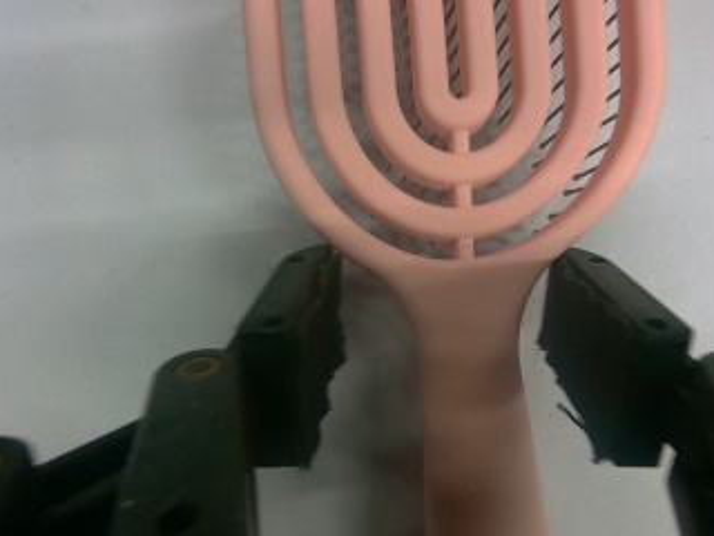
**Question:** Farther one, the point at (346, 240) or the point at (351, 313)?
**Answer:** The point at (351, 313)

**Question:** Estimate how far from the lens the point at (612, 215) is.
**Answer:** About 113 mm

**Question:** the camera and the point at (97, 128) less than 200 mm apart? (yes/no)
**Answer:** Yes

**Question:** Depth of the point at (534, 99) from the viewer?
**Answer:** About 83 mm

